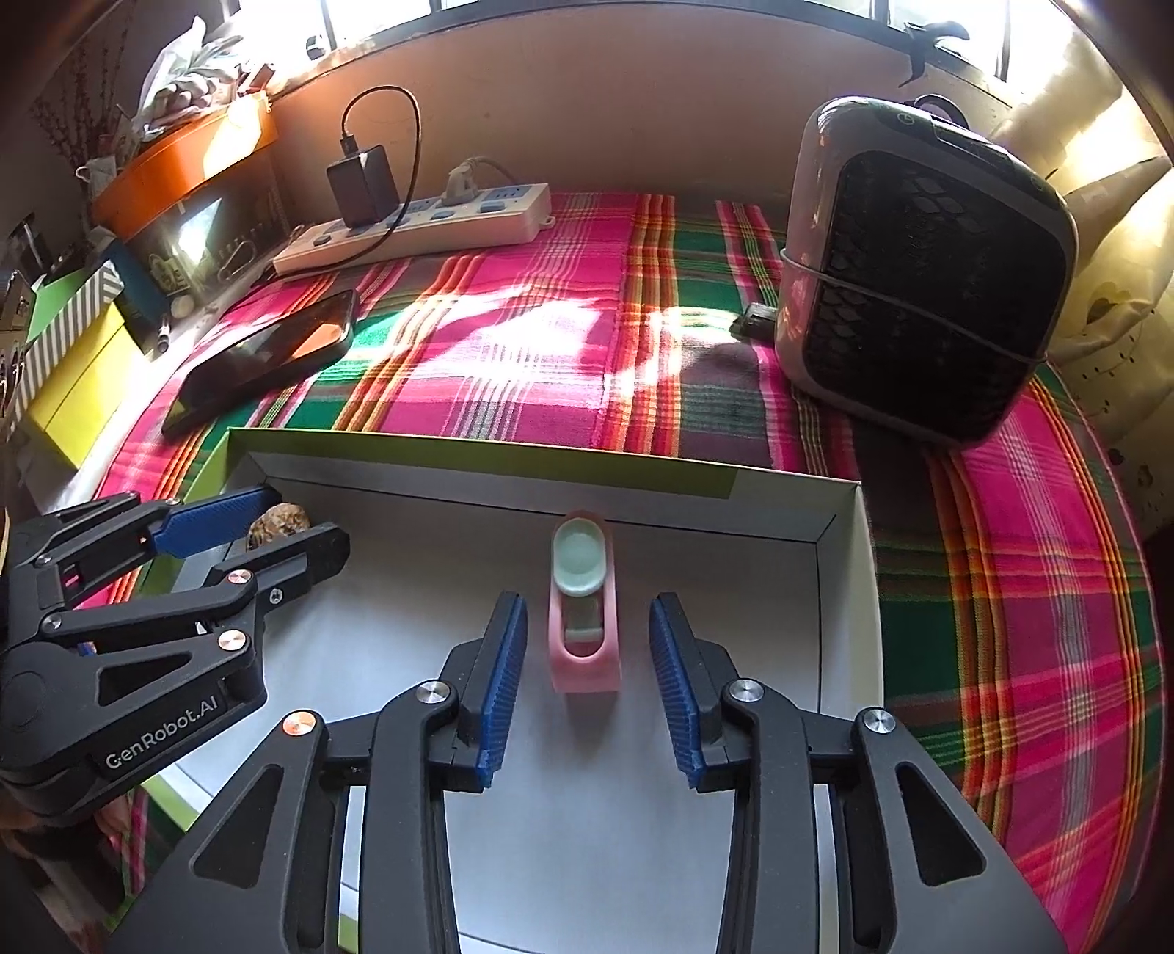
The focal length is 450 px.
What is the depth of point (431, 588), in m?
0.143
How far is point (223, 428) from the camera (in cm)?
20.7
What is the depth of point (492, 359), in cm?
20.8
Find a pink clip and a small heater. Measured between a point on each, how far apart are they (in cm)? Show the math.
Pink clip: pixel (585, 634), depth ≈ 11.2 cm
Small heater: pixel (931, 256), depth ≈ 10.0 cm
Gap in the image plane ≈ 16.1 cm
Depth gap = 11.2 - 10.0 = 1.2 cm
Distance = sqrt(gap in the image plane^2 + depth gap^2) = sqrt(16.1^2 + 1.2^2) = 16.1 cm
